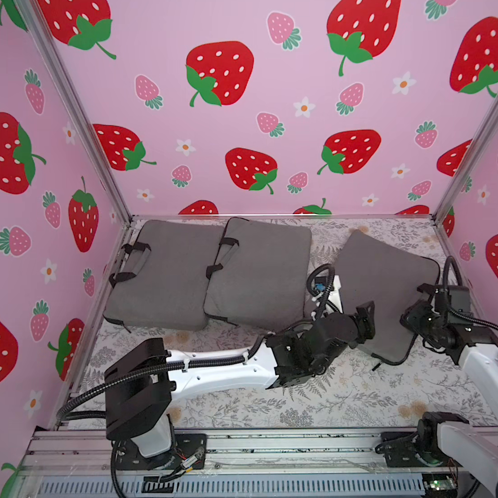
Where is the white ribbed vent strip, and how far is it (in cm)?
(410, 485), 71.7 cm
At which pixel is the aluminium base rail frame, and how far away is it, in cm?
(46, 453), 76.5 cm
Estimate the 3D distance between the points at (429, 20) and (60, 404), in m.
1.338
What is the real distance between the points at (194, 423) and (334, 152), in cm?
88.3
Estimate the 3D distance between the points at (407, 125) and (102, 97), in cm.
90.1
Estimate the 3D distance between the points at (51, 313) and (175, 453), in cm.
47.8
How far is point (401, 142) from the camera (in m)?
1.046
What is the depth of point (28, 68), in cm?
77.2
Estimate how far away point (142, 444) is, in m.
0.579
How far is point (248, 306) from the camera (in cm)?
95.5
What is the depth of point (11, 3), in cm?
71.9
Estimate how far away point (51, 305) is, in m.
0.835
